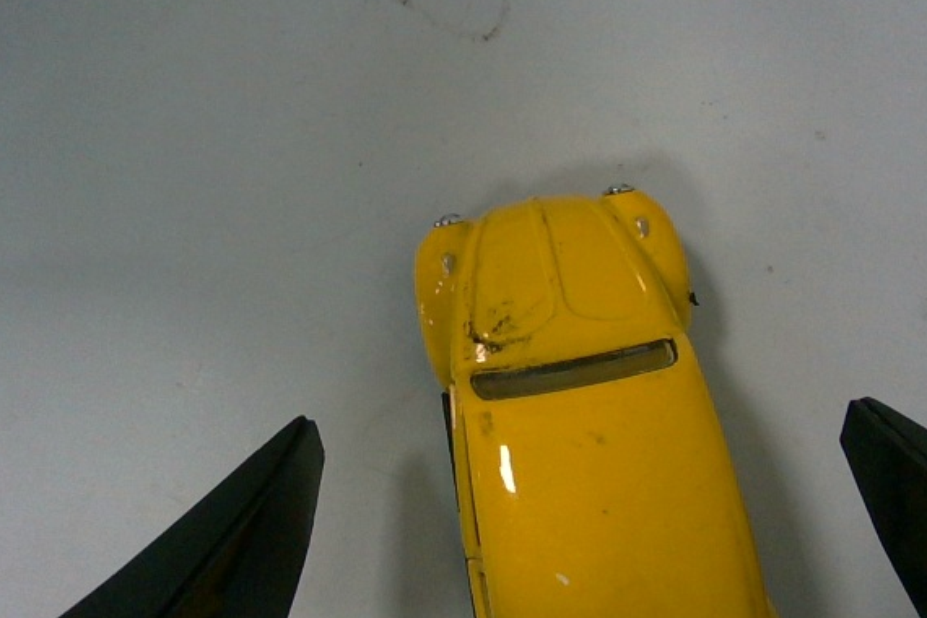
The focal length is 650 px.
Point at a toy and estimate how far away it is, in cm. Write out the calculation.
Pixel: (591, 430)
Endpoints: (453, 463), (717, 418)
Apparent size = sqrt((717 - 453)^2 + (463 - 418)^2) = 268 px
Real size ≈ 4.0 cm
Distance = focal length * real size / apparent size = 650 * 4.0 / 268 = 9.7 cm
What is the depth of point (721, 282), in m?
0.14
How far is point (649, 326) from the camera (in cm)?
10.0
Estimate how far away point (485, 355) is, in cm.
9.9
